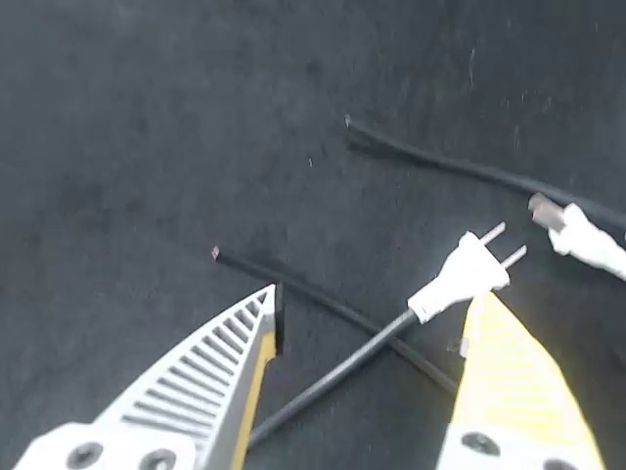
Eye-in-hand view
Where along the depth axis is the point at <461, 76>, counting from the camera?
21.3 centimeters.
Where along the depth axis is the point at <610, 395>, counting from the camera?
17.2 centimeters.
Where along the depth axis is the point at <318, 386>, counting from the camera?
17.7 centimeters.
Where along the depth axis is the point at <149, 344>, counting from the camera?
18.8 centimeters.
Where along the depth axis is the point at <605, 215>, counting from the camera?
19.1 centimeters.
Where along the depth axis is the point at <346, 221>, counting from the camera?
19.7 centimeters.
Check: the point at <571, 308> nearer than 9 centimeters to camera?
No.
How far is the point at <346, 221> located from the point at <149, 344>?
9.9 centimeters.
